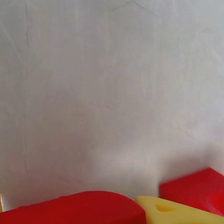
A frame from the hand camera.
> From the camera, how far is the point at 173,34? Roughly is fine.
Maybe 110 mm.
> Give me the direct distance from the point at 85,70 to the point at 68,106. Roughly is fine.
The distance is about 15 mm.
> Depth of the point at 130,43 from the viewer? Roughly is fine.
Approximately 102 mm.
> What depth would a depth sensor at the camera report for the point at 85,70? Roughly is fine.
It's roughly 97 mm from the lens.
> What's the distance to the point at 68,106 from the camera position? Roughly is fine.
Around 98 mm.
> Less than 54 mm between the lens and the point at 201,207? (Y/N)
N
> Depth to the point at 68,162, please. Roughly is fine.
That's 104 mm.
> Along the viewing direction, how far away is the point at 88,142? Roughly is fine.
That's 106 mm.
